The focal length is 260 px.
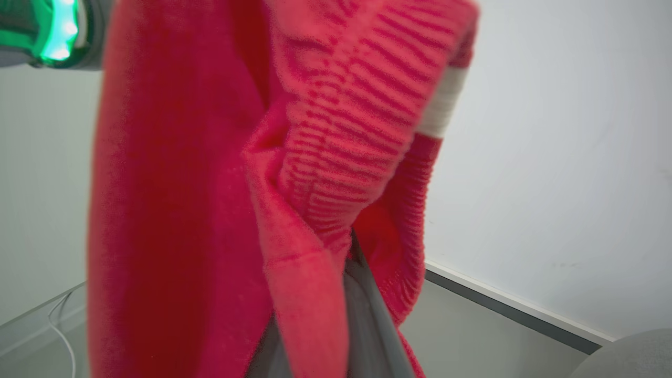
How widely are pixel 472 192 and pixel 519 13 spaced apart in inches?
13.59

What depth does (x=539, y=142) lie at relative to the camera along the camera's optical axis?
1.526 feet

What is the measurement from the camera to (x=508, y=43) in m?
0.436

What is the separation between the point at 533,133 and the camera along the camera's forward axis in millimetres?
466

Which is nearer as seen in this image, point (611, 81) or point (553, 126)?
point (611, 81)

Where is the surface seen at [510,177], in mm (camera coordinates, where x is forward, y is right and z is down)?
(524, 370, -67)

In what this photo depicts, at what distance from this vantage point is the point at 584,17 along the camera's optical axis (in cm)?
35.9

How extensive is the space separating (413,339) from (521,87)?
59.0 cm

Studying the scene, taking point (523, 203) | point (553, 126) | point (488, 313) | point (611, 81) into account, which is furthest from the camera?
point (488, 313)

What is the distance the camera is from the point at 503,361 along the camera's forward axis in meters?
0.553

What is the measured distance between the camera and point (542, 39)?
0.403 meters

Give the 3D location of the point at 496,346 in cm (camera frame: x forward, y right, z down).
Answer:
(58.4, 38.4, 32.6)

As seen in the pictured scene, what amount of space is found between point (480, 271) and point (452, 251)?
0.281ft

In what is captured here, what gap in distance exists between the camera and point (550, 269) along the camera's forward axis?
0.544 m

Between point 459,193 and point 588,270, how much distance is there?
298 millimetres

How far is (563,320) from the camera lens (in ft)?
1.834

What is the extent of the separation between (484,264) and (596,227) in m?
0.243

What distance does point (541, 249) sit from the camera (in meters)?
0.542

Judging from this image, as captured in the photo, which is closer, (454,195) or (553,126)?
(553,126)

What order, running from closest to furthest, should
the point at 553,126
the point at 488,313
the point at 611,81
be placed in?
the point at 611,81 < the point at 553,126 < the point at 488,313

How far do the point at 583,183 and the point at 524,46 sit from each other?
269 millimetres

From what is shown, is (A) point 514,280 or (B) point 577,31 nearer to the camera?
(B) point 577,31

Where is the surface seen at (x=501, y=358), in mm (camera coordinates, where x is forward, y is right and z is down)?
(561, 381, 341)
